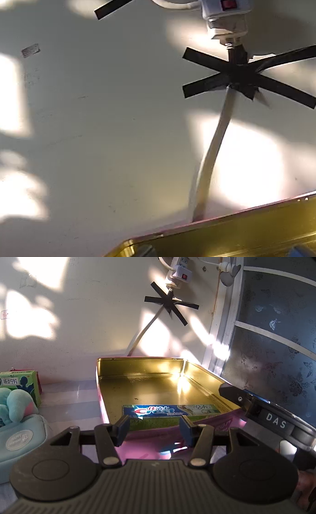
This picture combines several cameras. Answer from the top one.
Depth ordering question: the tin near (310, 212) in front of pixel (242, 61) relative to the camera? Yes.
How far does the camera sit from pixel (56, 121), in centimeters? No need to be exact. 51 cm.
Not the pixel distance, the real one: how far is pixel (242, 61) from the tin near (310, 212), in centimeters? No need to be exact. I'd say 23 cm.
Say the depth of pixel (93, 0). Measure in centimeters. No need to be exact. 51 cm or so.
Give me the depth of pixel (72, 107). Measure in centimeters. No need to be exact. 51 cm from the camera.
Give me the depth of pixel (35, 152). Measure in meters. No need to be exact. It's 0.52 m away.
